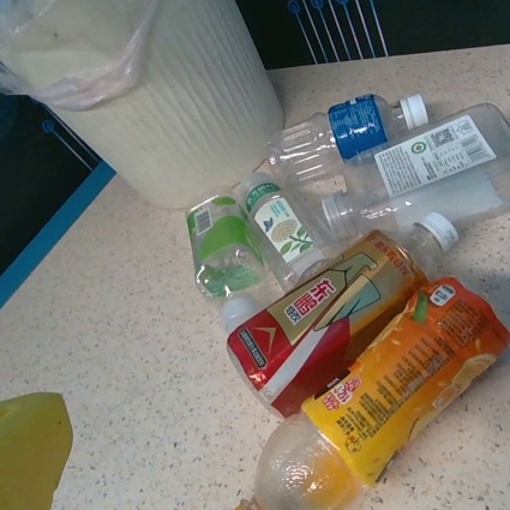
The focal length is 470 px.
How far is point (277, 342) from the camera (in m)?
0.309
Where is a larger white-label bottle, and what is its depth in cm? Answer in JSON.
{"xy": [436, 165], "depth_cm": 37.2}
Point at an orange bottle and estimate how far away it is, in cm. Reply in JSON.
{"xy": [412, 387], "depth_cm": 26.4}
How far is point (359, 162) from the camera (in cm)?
41.0
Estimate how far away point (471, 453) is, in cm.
28.0
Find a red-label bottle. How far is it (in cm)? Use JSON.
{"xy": [322, 321], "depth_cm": 30.8}
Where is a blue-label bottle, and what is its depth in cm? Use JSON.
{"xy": [358, 129], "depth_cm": 44.0}
